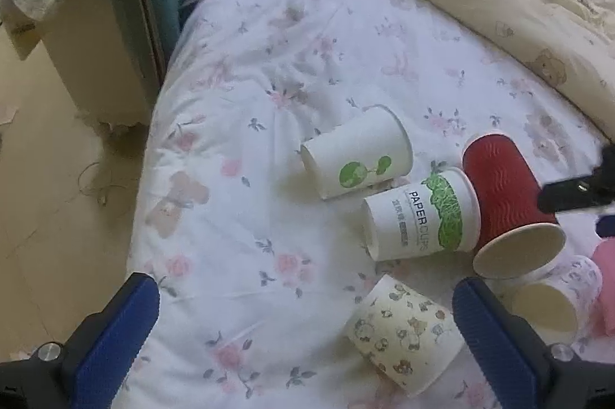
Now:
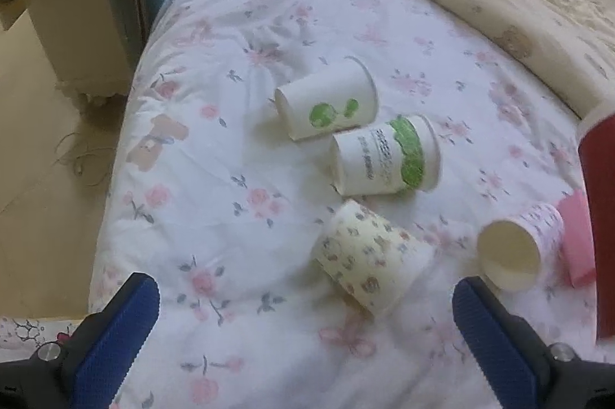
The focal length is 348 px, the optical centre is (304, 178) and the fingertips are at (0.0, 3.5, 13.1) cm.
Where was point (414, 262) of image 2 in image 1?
[449, 343]
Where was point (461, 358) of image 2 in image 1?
out of view
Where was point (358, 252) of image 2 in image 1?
[392, 335]
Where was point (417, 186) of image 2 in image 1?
[454, 248]
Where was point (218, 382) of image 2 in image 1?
out of view
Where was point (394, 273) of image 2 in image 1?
[428, 356]
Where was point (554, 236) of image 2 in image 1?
[593, 295]
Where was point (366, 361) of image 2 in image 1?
out of view
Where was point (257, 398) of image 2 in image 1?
out of view
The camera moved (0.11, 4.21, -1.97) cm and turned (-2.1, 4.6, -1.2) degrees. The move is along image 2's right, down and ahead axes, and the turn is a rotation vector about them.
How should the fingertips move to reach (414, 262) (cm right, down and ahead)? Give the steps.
Same point in image 1: (449, 343)
Lens distortion: too large to triangulate
Depth by eye ≈ 21.2 cm
Right of the camera ≈ 7.1 cm
Down from the camera ≈ 5.4 cm
From the fingertips = (right, down, depth) − fingertips = (7.1, 5.4, 21.2) − (0.0, 3.5, 13.1) = (7.1, 1.9, 8.1) cm
Between the fingers? no
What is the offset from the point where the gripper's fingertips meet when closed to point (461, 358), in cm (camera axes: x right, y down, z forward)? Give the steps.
Same point in image 1: out of view, so can't triangulate
Depth by eye ≈ 23.8 cm
Right of the camera ≈ 12.9 cm
Down from the camera ≈ 14.8 cm
From the fingertips = (right, down, depth) − fingertips = (12.9, 14.8, 23.8) − (0.0, 3.5, 13.1) = (12.9, 11.3, 10.7) cm
Between the fingers? no
